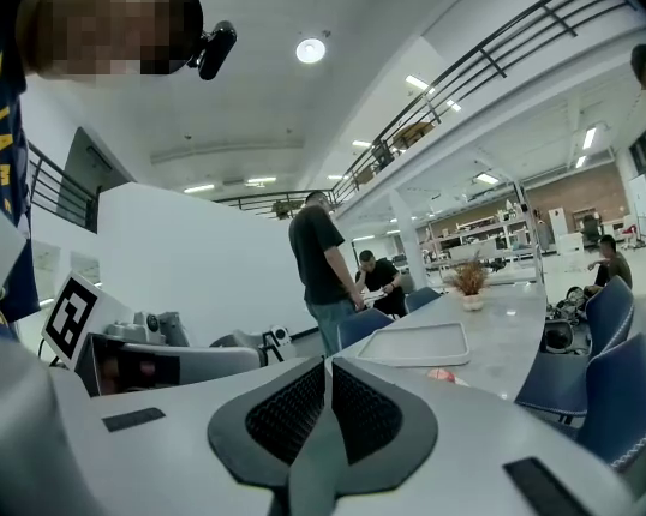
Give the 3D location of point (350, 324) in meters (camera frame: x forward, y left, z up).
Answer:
(0.926, -0.146, -0.358)

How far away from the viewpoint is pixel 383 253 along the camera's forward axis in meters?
6.69

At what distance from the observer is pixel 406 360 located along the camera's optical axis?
0.49 meters

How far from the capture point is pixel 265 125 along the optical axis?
4587mm

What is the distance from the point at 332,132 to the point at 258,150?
96.26 inches

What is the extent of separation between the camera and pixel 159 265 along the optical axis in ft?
7.42

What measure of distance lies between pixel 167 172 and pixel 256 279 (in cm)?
539.9

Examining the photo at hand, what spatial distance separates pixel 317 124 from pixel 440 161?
4.05 metres

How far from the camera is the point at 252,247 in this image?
10.465 feet

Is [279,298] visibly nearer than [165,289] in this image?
No

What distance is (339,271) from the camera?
1065mm

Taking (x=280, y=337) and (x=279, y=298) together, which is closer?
(x=280, y=337)

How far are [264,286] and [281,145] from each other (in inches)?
190.53

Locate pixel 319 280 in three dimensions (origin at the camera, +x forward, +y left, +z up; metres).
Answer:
(1.108, 0.019, -0.137)

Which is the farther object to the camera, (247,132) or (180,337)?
(247,132)

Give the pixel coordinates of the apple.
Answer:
[446, 376]

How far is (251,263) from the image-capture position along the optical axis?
3135mm

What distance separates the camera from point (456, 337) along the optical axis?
53.4cm
